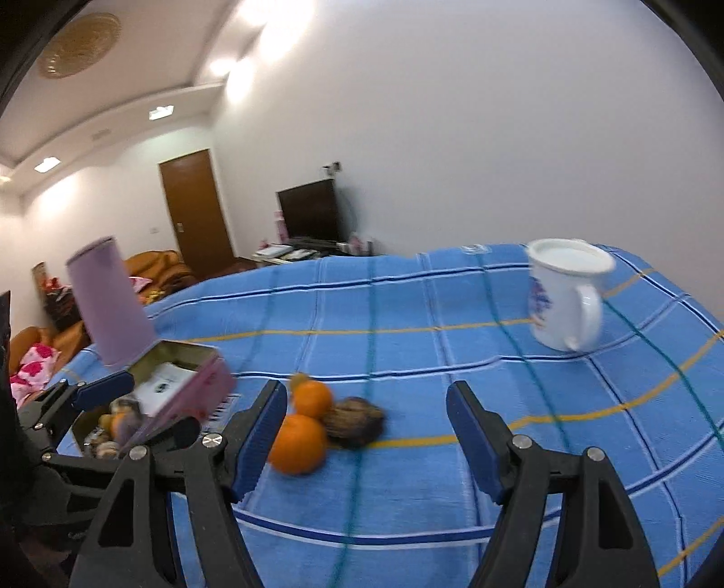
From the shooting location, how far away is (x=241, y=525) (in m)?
0.135

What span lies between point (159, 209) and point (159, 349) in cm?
424.9

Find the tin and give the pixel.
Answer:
[181,384]

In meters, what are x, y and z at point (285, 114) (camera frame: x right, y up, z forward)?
(-0.672, 1.655, 1.827)

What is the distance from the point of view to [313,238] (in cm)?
203.8

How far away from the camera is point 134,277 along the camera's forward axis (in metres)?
2.613

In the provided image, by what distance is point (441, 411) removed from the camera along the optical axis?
208 millimetres

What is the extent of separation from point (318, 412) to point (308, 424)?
2.0cm

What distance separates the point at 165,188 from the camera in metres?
3.060

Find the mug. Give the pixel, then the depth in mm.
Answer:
(566,294), 207 mm

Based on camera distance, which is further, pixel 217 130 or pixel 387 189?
pixel 217 130

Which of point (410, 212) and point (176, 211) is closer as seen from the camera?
point (410, 212)

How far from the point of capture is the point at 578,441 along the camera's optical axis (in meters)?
0.142

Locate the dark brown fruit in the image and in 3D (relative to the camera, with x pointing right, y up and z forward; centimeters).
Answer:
(355, 421), at (-0.7, -7.9, 19.0)

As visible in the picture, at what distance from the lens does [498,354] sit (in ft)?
0.823

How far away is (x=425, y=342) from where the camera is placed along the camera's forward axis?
298mm

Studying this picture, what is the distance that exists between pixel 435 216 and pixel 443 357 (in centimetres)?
125.2

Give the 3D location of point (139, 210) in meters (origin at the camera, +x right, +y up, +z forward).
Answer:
(-3.345, 1.493, 2.872)

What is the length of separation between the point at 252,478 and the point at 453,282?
0.324m

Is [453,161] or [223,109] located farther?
[223,109]
